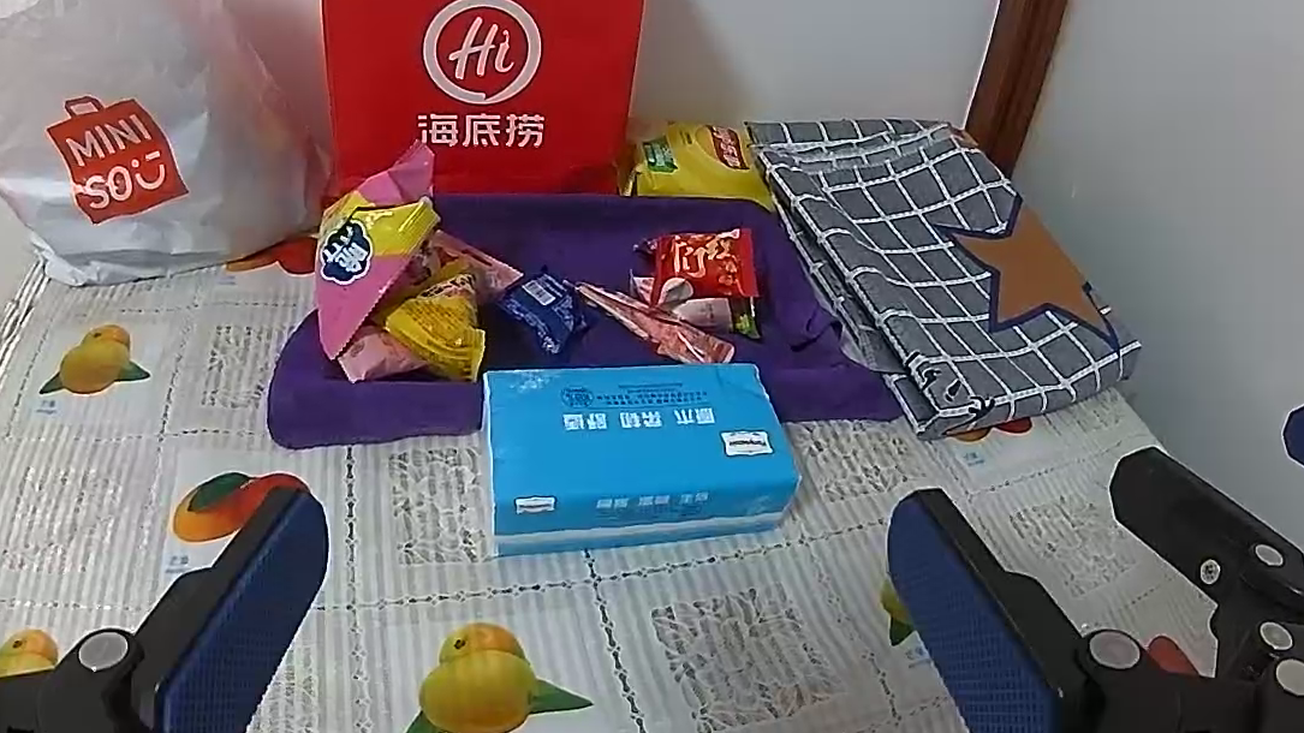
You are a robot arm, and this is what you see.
How far away from the viewer does the red paper bag seen at column 476, row 1 sit, in cm?
47.4 centimetres.
How wide is the blue tissue pack from the gripper's point of view, in cm?
9.2 centimetres.
length the blue tissue pack please
Use cm.
15.2 centimetres.
The purple towel and the white plastic bag seen at column 115, row 105: which is further from the camera?
The purple towel.
Depth reading at the yellow packet seen at column 690, row 159, in cm?
62.7 centimetres.
